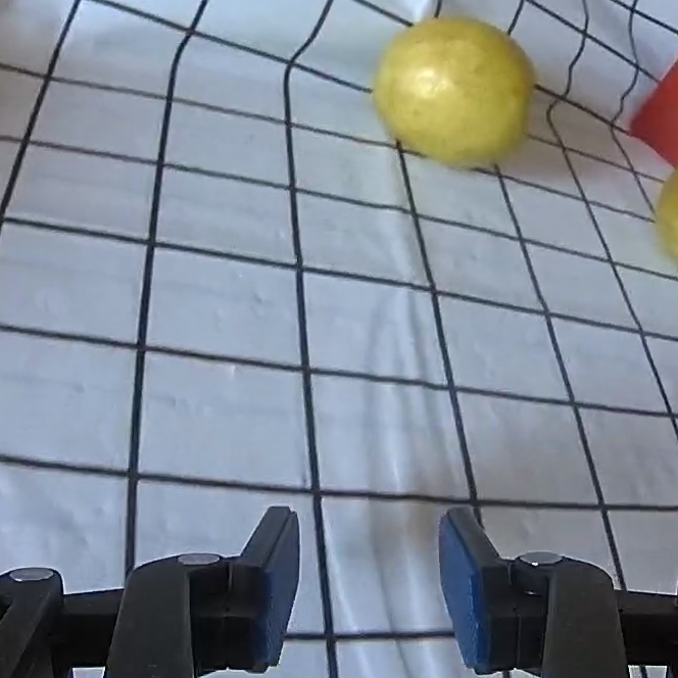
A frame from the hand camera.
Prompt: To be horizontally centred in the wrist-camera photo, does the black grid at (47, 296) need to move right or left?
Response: right

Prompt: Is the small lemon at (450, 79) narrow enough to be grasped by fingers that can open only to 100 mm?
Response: yes

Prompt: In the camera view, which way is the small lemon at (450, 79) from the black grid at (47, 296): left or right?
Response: right

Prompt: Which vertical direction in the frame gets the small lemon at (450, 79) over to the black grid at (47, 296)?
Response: down

